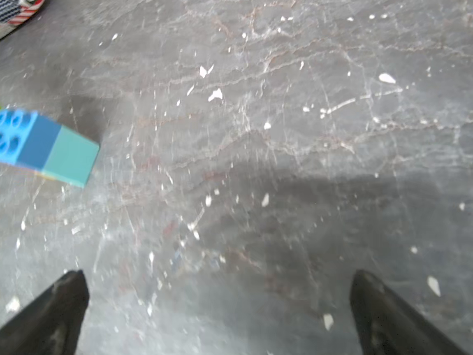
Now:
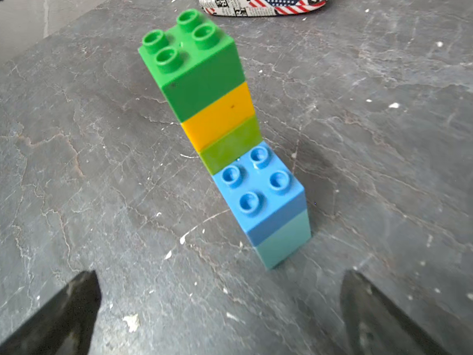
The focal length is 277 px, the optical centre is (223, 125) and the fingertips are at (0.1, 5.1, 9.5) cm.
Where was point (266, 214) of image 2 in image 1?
[21, 145]
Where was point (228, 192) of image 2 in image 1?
out of view
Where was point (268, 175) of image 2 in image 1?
[14, 120]
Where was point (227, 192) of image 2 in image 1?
out of view
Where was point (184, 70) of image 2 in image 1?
out of view
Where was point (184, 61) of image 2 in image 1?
out of view
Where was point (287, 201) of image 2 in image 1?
[31, 127]
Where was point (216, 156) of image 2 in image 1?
out of view
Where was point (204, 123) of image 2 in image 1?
out of view
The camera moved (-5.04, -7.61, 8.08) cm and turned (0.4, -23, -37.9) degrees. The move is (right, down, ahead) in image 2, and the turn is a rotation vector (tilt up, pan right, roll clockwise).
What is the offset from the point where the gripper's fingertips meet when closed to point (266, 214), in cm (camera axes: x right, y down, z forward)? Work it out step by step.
Same point in image 1: (21, 145)
Lens distortion: small
Corrected for the turn = (21, 145) rotated by (-0.4, 23, 37.9) degrees = (176, 68)
Shift in y = 68 - 214 = -146 px
Pixels from centre = 68 - 125 = -57 px
Depth = (focal length · move down - pixels from centre · move ahead) / shift = (277 · (-7.61) - (-57) · 8.08) / (-146) = (-2107.97 - (-460.56)) / (-146) = -1647.41 / (-146) = 11.3 cm
Right of the camera ≈ 1.8 cm
Down from the camera ≈ 3.4 cm
From the fingertips = (right, down, depth) - fingertips = (1.8, 3.4, 11.3) - (0.1, 5.1, 9.5) = (1.7, -1.7, 1.8) cm
Would the fingertips close on that exact spot? no
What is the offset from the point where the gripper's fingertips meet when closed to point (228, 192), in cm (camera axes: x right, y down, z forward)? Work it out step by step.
Same point in image 1: out of view, so can't triangulate
Depth by eye ≈ 12.6 cm
Right of the camera ≈ 0.2 cm
Down from the camera ≈ 2.8 cm
From the fingertips = (right, down, depth) - fingertips = (0.2, 2.8, 12.6) - (0.1, 5.1, 9.5) = (0.1, -2.3, 3.1) cm
Would the fingertips close on that exact spot? no
